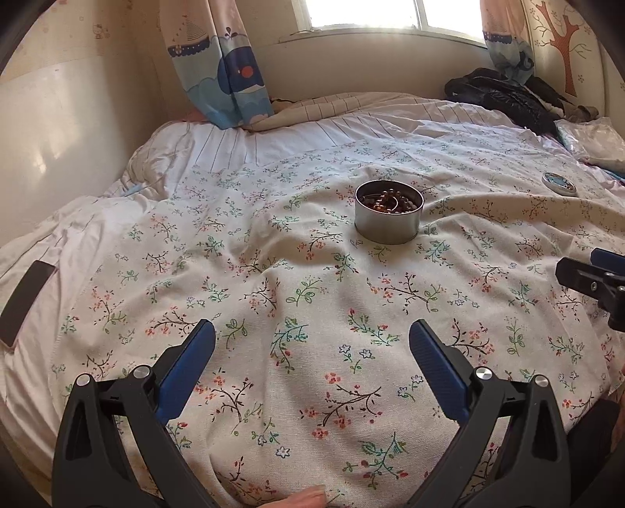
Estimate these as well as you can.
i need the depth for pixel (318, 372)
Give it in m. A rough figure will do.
I'd estimate 0.17 meters.
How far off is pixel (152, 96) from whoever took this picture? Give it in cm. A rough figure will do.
It's 82 centimeters away.
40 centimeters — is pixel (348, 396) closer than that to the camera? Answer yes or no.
Yes
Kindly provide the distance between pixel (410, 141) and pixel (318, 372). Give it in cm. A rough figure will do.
approx 65 centimeters
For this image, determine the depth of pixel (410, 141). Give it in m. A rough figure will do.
Somewhere near 0.58 meters.
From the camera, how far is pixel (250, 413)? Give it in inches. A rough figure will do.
Its depth is about 6 inches.
